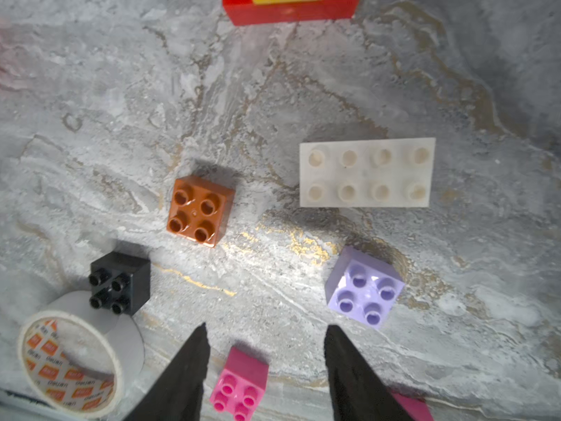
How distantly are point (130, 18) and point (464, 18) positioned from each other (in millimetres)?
181

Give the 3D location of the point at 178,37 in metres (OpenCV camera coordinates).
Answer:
(-0.059, -0.094, 0.132)

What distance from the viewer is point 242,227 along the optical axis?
0.155 metres

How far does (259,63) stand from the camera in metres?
0.132

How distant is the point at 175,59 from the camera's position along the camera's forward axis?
135 millimetres

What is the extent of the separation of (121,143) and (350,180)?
0.146 metres

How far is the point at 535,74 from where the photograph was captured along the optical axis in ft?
0.403

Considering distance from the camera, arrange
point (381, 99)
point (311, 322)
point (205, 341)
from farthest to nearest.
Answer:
point (311, 322)
point (381, 99)
point (205, 341)

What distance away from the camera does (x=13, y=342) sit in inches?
7.91

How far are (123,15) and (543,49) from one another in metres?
0.224

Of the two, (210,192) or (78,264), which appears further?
(78,264)

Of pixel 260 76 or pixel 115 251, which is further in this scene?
pixel 115 251

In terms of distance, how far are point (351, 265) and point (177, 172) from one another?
12.0 cm

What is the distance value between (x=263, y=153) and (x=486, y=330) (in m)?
0.173

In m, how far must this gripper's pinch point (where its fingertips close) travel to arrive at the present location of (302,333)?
0.082

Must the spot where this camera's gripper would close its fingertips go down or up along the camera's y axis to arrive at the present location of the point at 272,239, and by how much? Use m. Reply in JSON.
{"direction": "up", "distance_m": 0.031}

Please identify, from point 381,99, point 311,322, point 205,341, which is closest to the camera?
point 205,341

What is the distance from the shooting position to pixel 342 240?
151mm

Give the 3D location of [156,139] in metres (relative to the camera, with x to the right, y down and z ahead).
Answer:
(-0.080, -0.042, 0.147)

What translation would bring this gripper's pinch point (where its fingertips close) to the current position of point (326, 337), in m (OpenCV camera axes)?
(0.024, 0.002, 0.007)

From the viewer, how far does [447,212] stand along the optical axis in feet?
0.464

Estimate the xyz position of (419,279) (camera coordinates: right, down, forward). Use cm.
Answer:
(8.7, 4.0, 15.2)

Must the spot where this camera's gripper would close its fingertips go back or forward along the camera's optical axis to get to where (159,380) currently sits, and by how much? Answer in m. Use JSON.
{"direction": "back", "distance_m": 0.029}

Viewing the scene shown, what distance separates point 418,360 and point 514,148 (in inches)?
5.25

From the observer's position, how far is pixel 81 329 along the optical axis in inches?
7.46

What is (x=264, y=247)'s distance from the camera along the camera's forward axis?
15.7cm

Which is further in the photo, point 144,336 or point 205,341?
point 144,336
